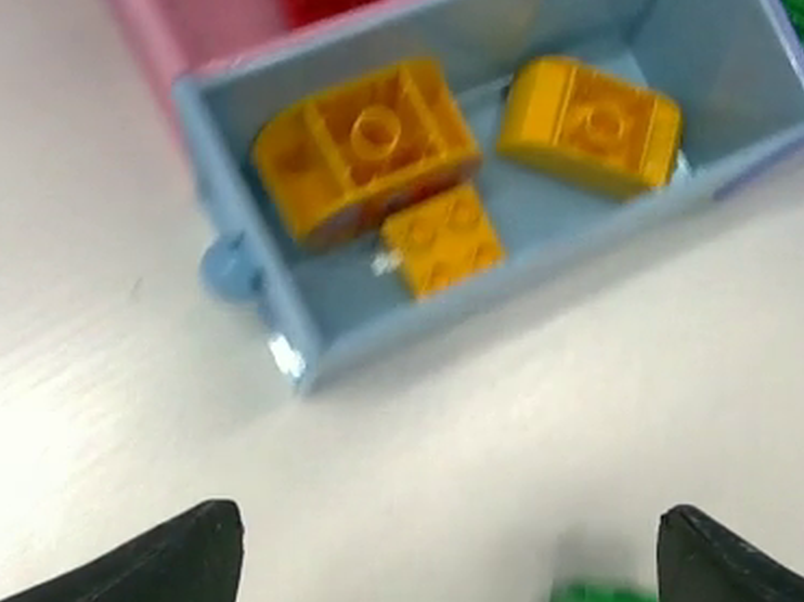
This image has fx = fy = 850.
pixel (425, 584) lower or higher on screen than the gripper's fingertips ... lower
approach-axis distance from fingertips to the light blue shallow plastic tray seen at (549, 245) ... 9.2 centimeters
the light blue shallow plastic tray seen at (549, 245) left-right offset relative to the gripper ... right by 2.4 centimeters
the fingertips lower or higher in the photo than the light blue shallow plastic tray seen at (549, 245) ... lower
